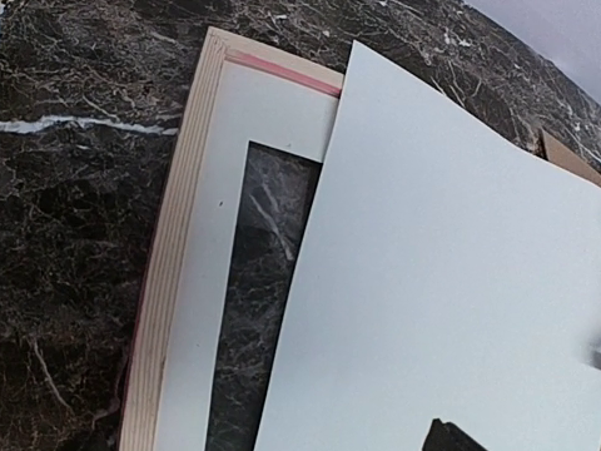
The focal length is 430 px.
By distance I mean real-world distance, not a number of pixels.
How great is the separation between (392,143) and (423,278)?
0.309ft

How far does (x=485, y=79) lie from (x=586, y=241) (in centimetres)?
19.8

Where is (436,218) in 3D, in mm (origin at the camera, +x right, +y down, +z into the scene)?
(94, -5, 289)

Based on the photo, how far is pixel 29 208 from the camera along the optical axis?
0.178 meters

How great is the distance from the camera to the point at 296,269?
0.231 meters

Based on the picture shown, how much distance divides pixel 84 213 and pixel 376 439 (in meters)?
0.198

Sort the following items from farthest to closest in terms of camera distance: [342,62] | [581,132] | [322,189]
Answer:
1. [581,132]
2. [342,62]
3. [322,189]

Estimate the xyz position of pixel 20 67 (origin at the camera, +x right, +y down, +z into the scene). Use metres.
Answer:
(-0.155, -0.090, 0.194)

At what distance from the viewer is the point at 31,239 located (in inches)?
6.87

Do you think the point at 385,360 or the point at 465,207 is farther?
the point at 465,207

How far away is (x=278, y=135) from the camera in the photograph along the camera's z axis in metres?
0.244

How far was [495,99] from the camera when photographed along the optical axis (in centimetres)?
38.8

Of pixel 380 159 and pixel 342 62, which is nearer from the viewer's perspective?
pixel 380 159

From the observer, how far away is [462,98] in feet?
1.178

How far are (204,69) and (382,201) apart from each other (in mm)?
134

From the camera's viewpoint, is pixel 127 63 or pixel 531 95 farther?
pixel 531 95

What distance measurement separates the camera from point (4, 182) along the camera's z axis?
0.575 ft

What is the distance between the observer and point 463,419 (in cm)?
25.0

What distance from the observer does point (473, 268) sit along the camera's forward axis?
0.292 meters

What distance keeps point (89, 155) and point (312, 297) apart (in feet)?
0.458

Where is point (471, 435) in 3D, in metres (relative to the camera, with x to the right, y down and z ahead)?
(0.117, 0.138, 0.249)

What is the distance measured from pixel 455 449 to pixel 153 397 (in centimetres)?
12.8

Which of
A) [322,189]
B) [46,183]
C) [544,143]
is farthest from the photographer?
[544,143]
